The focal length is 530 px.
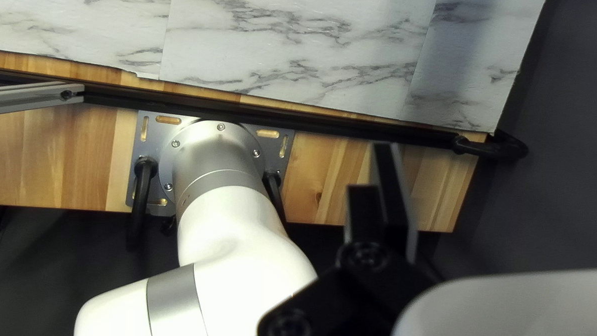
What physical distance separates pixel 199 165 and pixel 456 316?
459 mm

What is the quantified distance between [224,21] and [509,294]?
21.43 inches

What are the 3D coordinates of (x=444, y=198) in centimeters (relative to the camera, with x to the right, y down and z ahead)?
(21.0, 4.3, 75.5)

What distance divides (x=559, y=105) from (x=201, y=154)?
46.2 cm

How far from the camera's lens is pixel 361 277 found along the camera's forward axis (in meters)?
0.100

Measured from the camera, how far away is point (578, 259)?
62.9 centimetres

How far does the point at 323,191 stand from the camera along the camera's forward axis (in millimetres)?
698

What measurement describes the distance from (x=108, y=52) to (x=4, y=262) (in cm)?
46.7

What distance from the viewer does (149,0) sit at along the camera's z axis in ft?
1.799

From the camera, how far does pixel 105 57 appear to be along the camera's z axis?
1.843 ft

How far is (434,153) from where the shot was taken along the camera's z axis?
0.719 metres

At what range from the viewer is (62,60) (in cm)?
55.6

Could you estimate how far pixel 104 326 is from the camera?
0.369m

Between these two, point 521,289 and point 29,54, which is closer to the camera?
point 521,289

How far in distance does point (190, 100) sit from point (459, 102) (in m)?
0.352

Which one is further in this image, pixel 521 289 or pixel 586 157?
pixel 586 157

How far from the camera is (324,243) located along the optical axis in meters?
0.745

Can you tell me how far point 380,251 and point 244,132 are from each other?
1.607 feet

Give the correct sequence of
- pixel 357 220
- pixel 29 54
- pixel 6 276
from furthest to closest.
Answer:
pixel 6 276
pixel 29 54
pixel 357 220

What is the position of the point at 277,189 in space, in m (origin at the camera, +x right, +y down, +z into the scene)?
(-0.023, 0.023, 0.599)

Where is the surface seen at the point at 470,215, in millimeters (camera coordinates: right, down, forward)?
(260, 70, 788)

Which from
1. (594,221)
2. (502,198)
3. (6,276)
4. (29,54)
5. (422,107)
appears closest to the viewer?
(29,54)
